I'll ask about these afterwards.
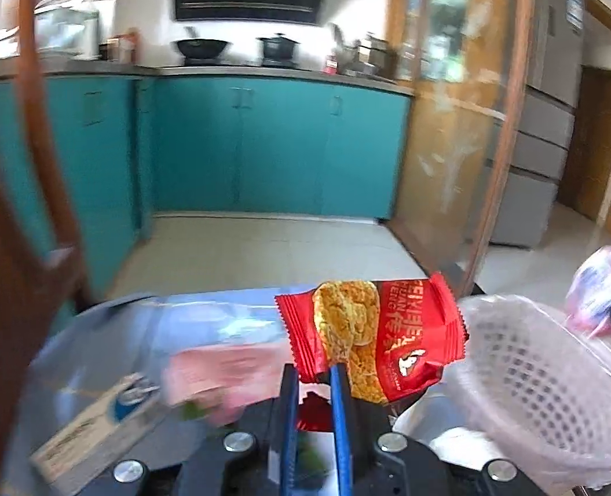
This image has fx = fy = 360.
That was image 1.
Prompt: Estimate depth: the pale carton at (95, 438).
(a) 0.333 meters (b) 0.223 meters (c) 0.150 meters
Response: (b) 0.223 meters

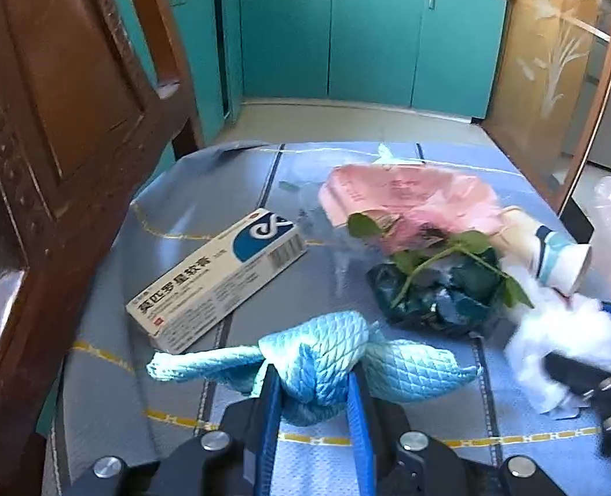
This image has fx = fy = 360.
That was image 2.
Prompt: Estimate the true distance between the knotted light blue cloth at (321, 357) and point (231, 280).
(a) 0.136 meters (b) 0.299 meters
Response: (a) 0.136 meters

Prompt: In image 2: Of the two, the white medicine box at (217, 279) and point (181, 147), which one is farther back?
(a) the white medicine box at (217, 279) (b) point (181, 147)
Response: (b) point (181, 147)

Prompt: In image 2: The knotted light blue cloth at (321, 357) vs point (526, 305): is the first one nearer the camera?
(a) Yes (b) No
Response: (a) Yes

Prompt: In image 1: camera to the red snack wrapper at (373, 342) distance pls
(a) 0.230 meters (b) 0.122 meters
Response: (b) 0.122 meters

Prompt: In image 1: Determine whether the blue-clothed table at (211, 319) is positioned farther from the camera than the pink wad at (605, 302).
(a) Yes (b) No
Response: (a) Yes

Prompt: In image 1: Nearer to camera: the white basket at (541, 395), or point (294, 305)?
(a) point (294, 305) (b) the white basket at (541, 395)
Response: (a) point (294, 305)

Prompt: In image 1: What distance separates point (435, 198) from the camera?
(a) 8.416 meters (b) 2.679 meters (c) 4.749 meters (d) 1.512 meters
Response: (d) 1.512 meters

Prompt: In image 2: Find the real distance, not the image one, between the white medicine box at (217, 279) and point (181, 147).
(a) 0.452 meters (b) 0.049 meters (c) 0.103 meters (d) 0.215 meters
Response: (d) 0.215 meters

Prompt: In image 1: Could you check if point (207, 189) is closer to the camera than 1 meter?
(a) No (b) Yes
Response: (a) No

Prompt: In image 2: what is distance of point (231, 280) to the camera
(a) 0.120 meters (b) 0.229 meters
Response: (b) 0.229 meters

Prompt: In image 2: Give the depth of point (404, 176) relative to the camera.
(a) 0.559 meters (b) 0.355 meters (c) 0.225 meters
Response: (c) 0.225 meters

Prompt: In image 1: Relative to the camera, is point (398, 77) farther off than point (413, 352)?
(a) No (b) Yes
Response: (b) Yes

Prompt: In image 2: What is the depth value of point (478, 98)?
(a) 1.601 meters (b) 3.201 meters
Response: (a) 1.601 meters

